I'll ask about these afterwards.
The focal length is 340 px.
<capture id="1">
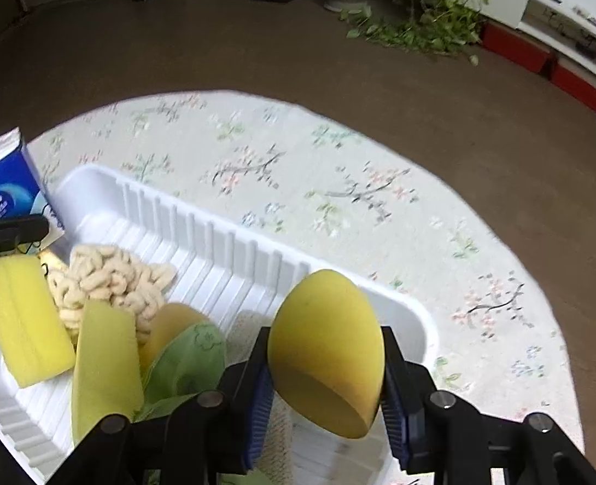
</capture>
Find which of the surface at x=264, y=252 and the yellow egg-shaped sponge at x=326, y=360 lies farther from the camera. surface at x=264, y=252
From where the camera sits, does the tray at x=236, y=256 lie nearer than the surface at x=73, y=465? No.
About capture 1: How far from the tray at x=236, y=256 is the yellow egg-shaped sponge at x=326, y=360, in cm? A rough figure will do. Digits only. 11
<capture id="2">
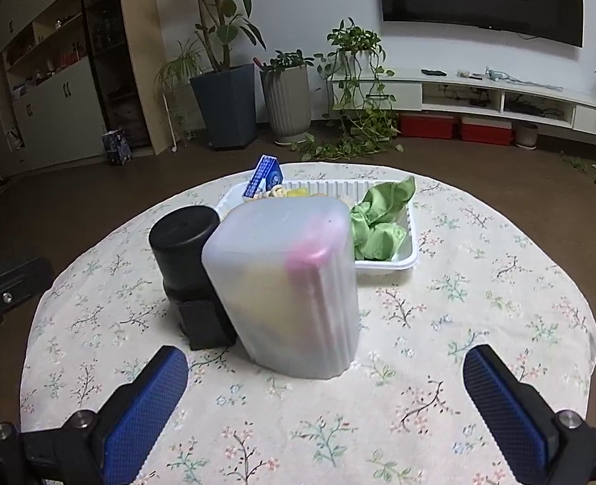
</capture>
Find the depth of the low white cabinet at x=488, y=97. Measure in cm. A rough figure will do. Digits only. 171
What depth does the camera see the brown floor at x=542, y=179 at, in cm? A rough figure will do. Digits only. 136
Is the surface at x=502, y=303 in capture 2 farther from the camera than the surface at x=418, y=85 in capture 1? No.
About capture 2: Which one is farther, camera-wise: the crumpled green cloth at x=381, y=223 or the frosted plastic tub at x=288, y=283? crumpled green cloth
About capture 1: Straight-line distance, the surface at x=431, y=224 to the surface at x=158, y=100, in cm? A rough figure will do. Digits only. 26
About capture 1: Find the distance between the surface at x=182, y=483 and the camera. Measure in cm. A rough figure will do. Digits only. 5
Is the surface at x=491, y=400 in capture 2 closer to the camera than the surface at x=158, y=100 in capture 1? Yes.
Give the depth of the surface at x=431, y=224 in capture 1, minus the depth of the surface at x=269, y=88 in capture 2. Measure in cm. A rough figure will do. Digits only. -160
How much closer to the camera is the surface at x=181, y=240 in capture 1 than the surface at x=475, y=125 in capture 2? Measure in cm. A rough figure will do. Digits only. 154
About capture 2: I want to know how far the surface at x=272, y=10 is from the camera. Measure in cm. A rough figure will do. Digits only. 180
